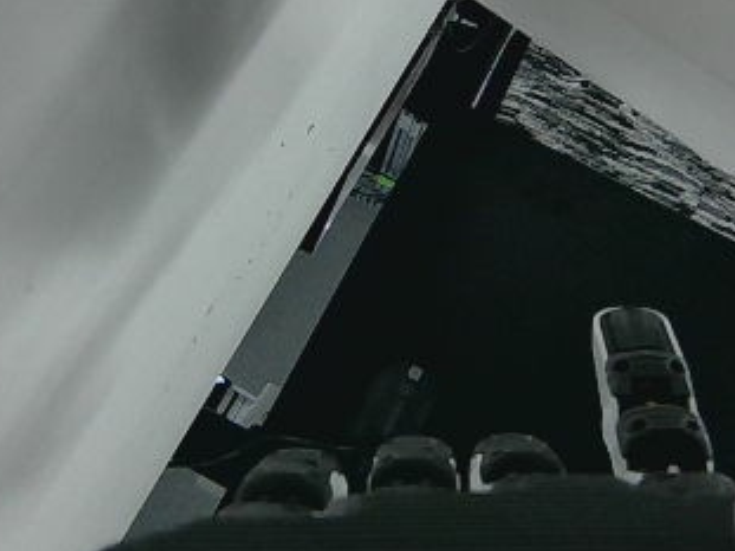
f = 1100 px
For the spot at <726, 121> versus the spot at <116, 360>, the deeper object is the spot at <116, 360>.
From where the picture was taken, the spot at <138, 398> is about 34 cm away.
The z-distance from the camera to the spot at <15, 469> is 25 cm.
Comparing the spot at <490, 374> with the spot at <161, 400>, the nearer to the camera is the spot at <161, 400>.
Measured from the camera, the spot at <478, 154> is 72 cm away.
